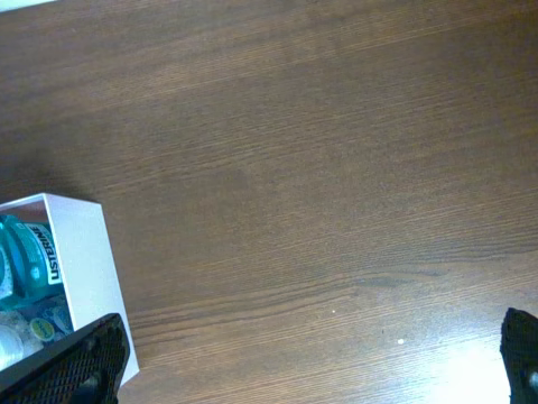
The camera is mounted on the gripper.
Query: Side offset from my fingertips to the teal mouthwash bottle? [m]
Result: left: 0.231
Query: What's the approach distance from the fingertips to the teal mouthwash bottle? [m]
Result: 0.159
